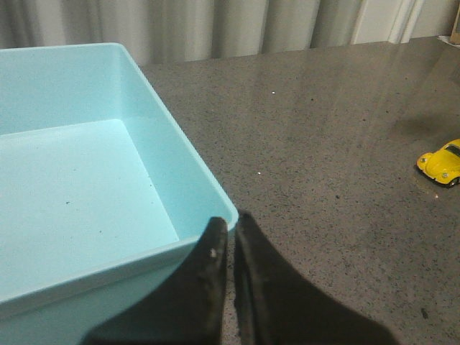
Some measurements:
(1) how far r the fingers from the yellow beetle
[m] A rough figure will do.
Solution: 0.42 m
